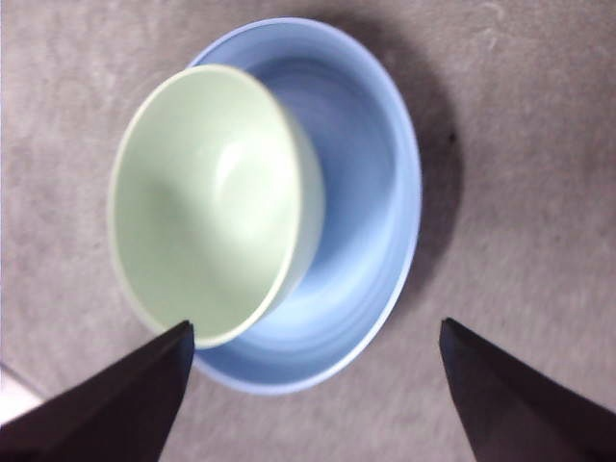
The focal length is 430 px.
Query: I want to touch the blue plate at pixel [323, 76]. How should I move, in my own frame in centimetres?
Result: right 0.4, up 6.4, forward 14.9
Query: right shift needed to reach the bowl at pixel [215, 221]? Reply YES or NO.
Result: NO
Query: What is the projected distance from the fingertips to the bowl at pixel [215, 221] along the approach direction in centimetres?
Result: 16.0
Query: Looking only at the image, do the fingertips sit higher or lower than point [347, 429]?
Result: higher
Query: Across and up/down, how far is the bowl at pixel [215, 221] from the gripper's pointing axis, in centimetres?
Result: left 6.6, down 2.5
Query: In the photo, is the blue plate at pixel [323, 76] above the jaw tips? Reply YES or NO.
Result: YES
